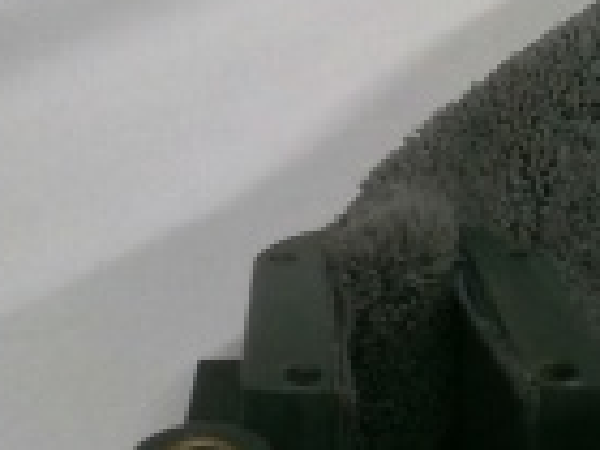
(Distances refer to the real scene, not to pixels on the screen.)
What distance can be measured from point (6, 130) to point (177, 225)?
0.99 inches

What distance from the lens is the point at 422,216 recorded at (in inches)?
3.67

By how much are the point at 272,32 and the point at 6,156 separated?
43 mm

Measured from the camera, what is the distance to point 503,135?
3.92 inches

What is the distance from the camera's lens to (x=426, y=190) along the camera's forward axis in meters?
0.10

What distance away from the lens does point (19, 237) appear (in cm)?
11.4

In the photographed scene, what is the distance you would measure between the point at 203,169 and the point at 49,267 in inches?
0.96

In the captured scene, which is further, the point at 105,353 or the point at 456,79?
the point at 456,79

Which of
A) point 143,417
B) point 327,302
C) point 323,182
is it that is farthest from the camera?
point 323,182

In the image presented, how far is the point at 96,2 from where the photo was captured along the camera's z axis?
0.13 metres

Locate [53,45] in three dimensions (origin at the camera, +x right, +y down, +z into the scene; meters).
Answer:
(-0.034, -0.024, 0.128)

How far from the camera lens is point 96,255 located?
116 millimetres

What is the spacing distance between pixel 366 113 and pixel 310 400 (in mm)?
72

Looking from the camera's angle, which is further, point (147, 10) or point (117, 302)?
point (147, 10)

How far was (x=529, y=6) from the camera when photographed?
0.15m

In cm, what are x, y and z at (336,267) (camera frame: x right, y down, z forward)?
(0.4, 0.4, 9.2)

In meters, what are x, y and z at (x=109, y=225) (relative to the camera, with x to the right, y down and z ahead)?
(-0.024, 0.000, 0.118)

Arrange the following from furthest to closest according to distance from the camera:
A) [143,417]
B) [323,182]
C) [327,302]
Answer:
[323,182] → [143,417] → [327,302]

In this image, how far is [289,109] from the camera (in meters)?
0.13

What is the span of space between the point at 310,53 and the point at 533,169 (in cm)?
4.9

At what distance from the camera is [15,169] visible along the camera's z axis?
0.12m

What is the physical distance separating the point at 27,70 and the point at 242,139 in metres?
0.03

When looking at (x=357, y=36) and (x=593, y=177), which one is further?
(x=357, y=36)
